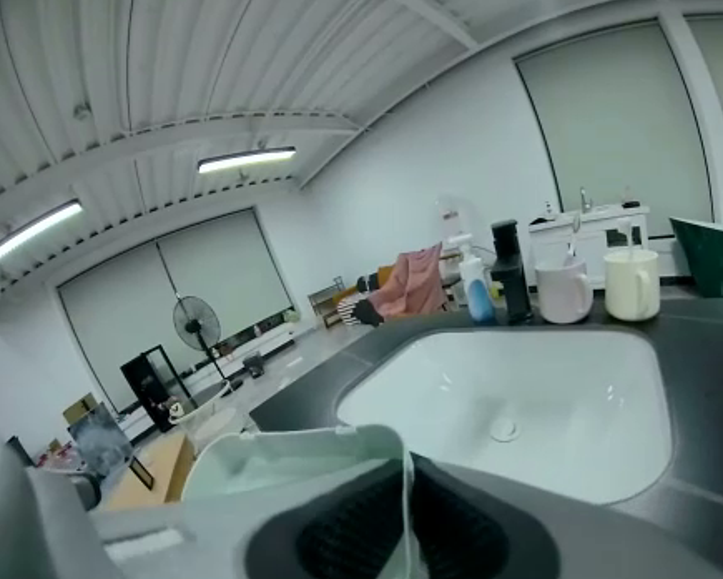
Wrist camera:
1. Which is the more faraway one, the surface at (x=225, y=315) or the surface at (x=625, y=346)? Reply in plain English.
In this photo, of the surface at (x=225, y=315) and the surface at (x=625, y=346), the more distant one is the surface at (x=225, y=315).
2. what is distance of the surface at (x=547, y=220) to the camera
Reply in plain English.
The range from the camera to the surface at (x=547, y=220) is 1.95 m.
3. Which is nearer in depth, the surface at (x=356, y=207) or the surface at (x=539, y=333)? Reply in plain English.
Between the surface at (x=356, y=207) and the surface at (x=539, y=333), the one closer to the camera is the surface at (x=539, y=333).
